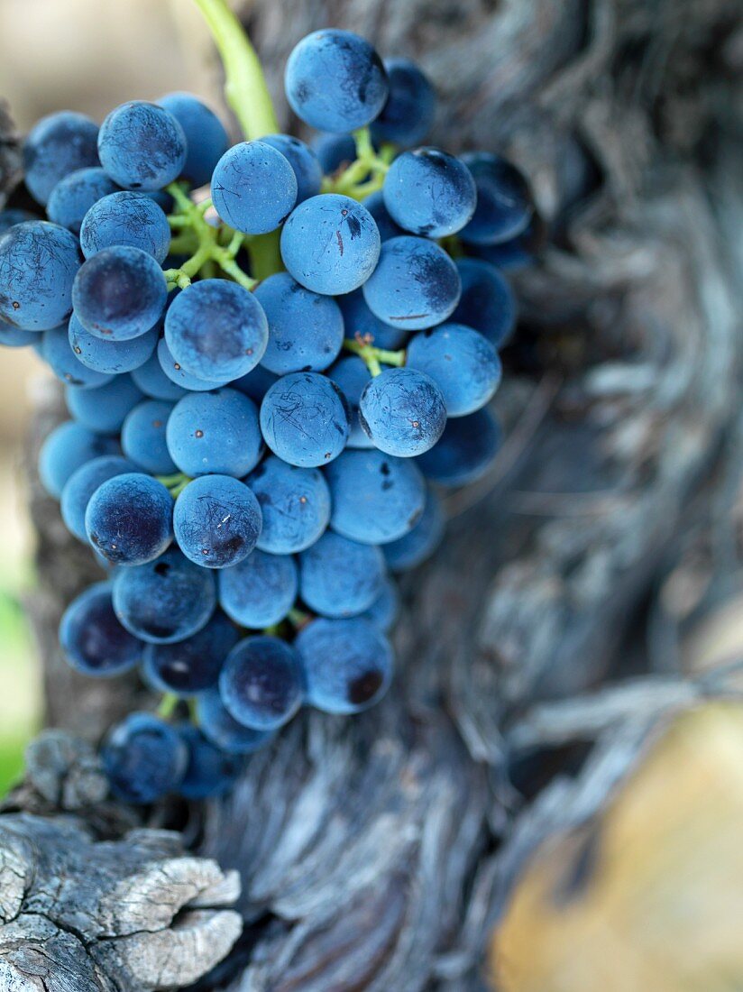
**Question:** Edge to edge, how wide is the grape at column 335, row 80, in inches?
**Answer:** 0.5 in.

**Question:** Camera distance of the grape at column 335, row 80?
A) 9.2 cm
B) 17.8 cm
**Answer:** B

